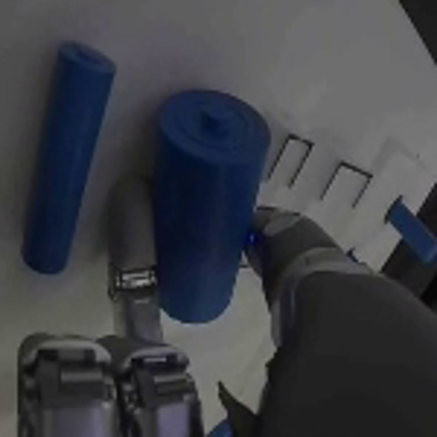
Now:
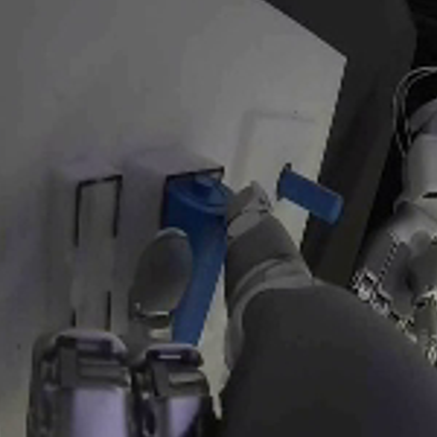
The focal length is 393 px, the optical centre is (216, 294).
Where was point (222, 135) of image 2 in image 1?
[369, 149]
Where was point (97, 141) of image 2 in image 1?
[294, 102]
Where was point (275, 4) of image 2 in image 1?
[434, 58]
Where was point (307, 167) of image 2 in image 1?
[412, 206]
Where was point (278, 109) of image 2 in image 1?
[408, 145]
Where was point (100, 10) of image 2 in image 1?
[331, 6]
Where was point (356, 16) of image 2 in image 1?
out of view
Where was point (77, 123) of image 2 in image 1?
[287, 81]
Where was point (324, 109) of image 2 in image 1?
out of view
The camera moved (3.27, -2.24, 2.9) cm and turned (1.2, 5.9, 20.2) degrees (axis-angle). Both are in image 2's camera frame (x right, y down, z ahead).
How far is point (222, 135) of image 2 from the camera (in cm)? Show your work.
Same point in image 1: (369, 149)
Lens distortion: too large to triangulate
Depth ≈ 18.4 cm
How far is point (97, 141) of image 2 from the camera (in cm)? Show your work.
Same point in image 1: (294, 102)
Lens distortion: too large to triangulate
Depth ≈ 12.3 cm
